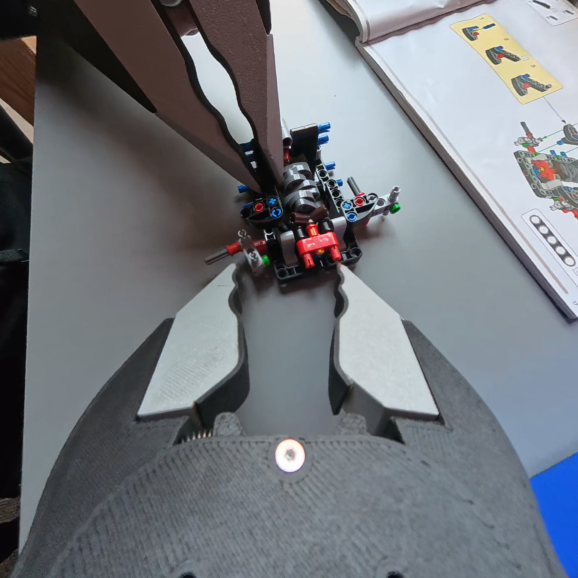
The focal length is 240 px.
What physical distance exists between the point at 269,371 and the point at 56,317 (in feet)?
0.463

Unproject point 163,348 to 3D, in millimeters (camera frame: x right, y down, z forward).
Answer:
(-41, 19, 79)

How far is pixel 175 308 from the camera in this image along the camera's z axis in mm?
156

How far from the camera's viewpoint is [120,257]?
6.53 inches

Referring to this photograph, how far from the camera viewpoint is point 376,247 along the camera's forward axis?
164mm

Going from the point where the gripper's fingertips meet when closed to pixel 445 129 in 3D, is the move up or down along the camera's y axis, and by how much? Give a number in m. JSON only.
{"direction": "up", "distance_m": 0.107}

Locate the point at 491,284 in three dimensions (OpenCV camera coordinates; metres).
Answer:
(0.130, -0.003, 0.156)

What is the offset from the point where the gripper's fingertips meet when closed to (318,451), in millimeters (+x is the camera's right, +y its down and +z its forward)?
(7, 48, -102)

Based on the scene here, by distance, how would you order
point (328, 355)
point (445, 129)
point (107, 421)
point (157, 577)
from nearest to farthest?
point (157, 577)
point (107, 421)
point (328, 355)
point (445, 129)

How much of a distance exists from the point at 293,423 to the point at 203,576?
10.7 centimetres

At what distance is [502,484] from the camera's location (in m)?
0.049

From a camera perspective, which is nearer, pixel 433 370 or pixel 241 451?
pixel 241 451

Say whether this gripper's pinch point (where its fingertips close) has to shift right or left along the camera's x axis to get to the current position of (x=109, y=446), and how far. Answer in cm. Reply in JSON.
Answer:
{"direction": "left", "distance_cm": 4.0}

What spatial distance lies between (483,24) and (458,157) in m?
0.148

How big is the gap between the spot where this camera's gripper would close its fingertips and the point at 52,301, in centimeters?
15.5

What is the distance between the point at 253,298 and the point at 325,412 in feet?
0.263

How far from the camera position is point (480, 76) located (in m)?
0.197

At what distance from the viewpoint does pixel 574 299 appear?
0.147 m

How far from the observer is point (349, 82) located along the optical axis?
0.205 metres

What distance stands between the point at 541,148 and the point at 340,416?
0.238 meters

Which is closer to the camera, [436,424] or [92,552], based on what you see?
[92,552]

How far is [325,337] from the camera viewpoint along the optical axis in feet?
0.489

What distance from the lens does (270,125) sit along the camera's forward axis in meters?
0.125

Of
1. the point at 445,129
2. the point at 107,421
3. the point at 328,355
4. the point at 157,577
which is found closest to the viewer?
the point at 157,577

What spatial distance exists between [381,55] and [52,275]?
307 mm

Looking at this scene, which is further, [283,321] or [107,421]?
[283,321]

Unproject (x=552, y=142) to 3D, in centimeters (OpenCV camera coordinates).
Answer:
(19.5, -10.9, 18.0)
